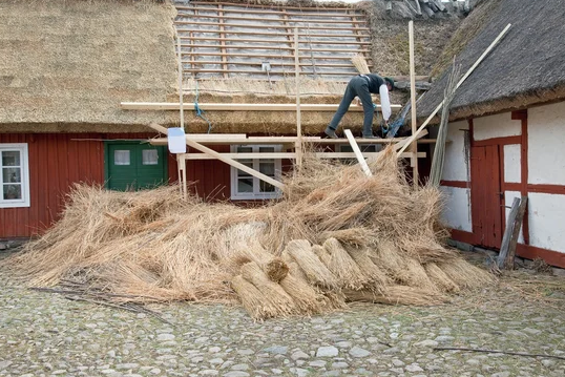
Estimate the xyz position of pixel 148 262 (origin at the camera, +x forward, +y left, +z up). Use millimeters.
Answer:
(6939, 1582, -869)

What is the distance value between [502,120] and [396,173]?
6.49ft

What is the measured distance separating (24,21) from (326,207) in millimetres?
6871

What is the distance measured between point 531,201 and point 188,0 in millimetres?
7802

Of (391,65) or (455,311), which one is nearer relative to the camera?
(455,311)

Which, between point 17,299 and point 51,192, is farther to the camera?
point 51,192

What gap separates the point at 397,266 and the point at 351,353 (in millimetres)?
1967

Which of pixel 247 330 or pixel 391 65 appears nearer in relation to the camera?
pixel 247 330

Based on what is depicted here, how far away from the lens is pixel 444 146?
9516 mm

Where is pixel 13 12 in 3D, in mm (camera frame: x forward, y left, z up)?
(10476, 4803, 3147)

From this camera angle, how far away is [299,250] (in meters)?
6.15

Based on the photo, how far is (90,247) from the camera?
24.9ft

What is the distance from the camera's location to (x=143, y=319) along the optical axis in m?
5.48

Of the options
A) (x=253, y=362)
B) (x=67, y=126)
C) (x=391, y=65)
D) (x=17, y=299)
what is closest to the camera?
(x=253, y=362)

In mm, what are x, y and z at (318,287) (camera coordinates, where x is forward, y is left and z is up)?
(5778, -358, -974)

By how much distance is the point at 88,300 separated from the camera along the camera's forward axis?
618cm

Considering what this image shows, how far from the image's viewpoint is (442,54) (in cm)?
1131

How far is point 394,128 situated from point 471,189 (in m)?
1.57

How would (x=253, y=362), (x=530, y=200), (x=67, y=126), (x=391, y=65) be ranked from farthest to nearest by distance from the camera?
(x=391, y=65), (x=67, y=126), (x=530, y=200), (x=253, y=362)

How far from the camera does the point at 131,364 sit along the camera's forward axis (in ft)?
14.0

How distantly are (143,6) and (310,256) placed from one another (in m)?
7.35

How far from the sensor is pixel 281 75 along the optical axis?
1098 centimetres

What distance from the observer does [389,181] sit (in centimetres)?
719
